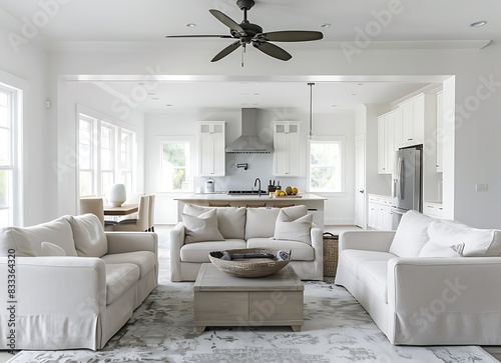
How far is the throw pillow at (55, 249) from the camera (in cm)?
285.5
